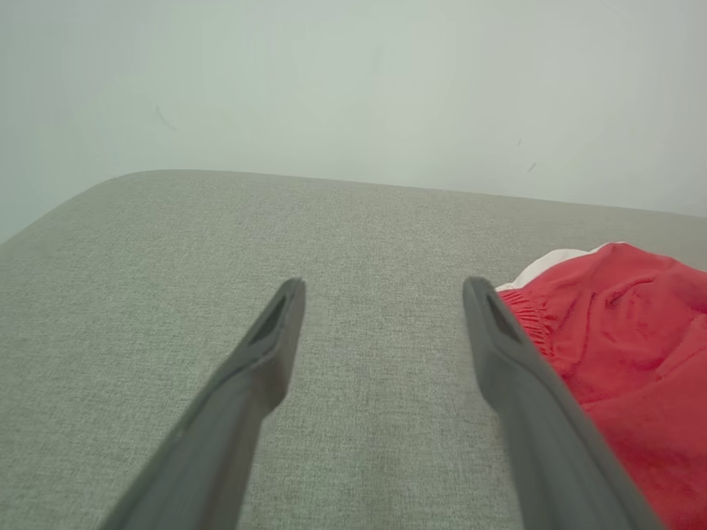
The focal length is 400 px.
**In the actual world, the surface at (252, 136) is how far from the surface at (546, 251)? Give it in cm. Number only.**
48.2

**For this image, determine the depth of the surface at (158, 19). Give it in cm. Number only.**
56.9

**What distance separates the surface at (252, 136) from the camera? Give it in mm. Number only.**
640

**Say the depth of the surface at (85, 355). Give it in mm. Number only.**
237

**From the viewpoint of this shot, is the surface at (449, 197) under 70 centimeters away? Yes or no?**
Yes.

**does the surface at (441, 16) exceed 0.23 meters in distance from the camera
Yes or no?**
Yes.

